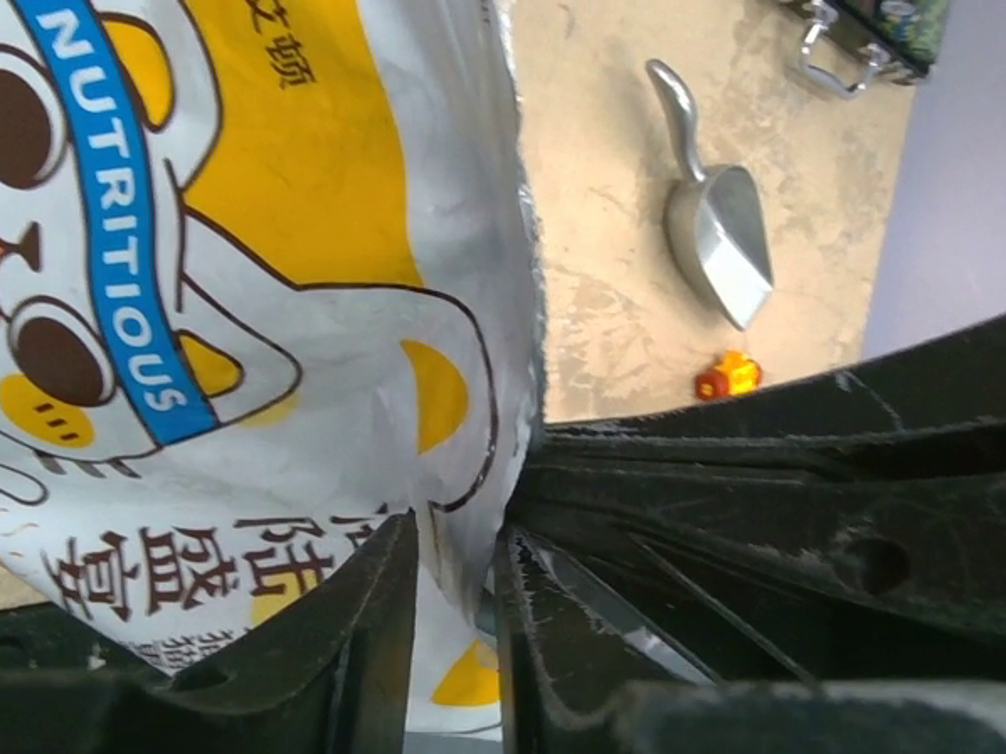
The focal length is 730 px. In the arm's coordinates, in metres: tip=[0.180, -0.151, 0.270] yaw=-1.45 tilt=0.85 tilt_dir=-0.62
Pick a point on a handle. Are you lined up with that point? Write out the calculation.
Handle: at (678, 101)
Going straight down, the gripper lands at: (422, 510)
Gap right in the image ≈ 0.320 m
Gap up in the image ≈ 0.136 m
Image right, in the arm's axes = (cos(yaw), sin(yaw)) = (cos(-1.45), sin(-1.45)) = (0.121, -0.993)
Image up, in the arm's axes = (-sin(yaw), cos(yaw)) = (0.993, 0.121)
Move = gap right × image right + gap up × image up = 0.320 × (0.121, -0.993) + 0.136 × (0.993, 0.121) = (0.174, -0.301) m
Target = tip + move = (0.180, -0.151) + (0.174, -0.301) = (0.354, -0.452) m
Distance to move = √(0.174² + (-0.301)²) = 0.348 m
Lined up (within 0.02 m)? 0.348 ≥ 0.02, so no
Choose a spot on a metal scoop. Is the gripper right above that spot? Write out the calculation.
Metal scoop: at (712, 206)
Going straight down, the gripper lands at: (422, 510)
Gap right in the image ≈ 0.383 m
Gap up in the image ≈ 0.072 m
Image right, in the arm's axes = (cos(yaw), sin(yaw)) = (cos(-1.45), sin(-1.45)) = (0.121, -0.993)
Image up, in the arm's axes = (-sin(yaw), cos(yaw)) = (0.993, 0.121)
Move = gap right × image right + gap up × image up = 0.383 × (0.121, -0.993) + 0.072 × (0.993, 0.121) = (0.118, -0.372) m
Target = tip + move = (0.180, -0.151) + (0.118, -0.372) = (0.298, -0.523) m
Distance to move = √(0.118² + (-0.372)²) = 0.390 m
Lined up (within 0.02 m)? 0.390 ≥ 0.02, so no
